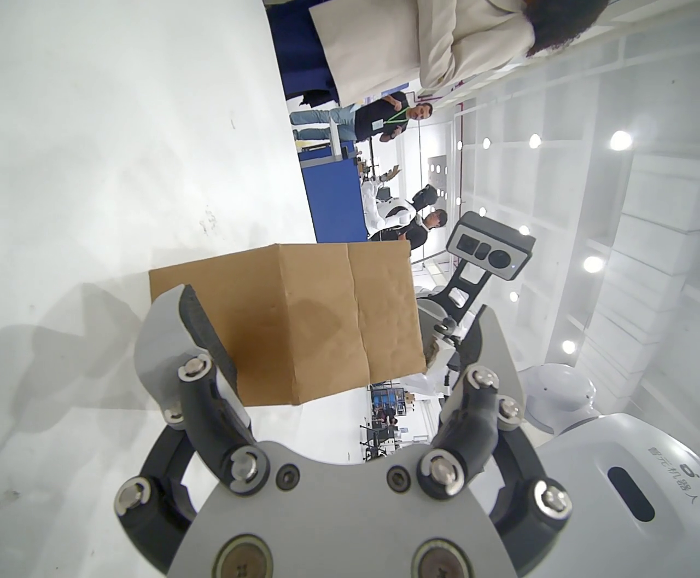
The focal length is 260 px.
Which of the surface at <206, 301> and the surface at <414, 200> is at the front, depth-wise? -> surface at <206, 301>
quick check: the surface at <192, 53> or the surface at <363, 322> closer to cam? -> surface at <363, 322>
How far does the surface at <194, 441> lie from the point of view of this shot? Give it in cm. Number only. -> 6.2
Estimate how far from the lens the surface at <298, 204> is. Give it in cm. Number only. -> 50.4
